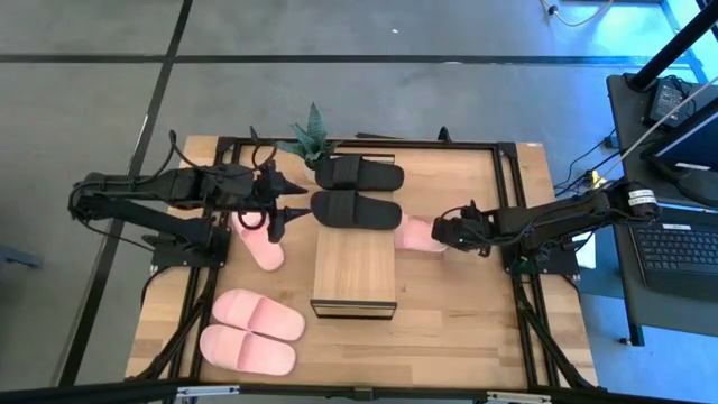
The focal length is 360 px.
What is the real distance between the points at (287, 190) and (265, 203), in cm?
9.3
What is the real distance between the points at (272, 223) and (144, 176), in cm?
25.7
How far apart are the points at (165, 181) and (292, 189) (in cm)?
24.9
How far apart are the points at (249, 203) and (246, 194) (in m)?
0.02
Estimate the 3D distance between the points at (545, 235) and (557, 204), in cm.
16.0
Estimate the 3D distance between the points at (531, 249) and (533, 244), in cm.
1.6
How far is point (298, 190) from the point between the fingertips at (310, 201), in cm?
3.5
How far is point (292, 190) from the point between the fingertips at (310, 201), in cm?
4.7
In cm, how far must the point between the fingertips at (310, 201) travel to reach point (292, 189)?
4.8
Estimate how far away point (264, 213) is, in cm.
76.0
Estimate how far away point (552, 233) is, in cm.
87.3
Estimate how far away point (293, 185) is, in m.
0.79
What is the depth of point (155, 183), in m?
0.67
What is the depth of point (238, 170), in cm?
63.9
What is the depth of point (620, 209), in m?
0.73
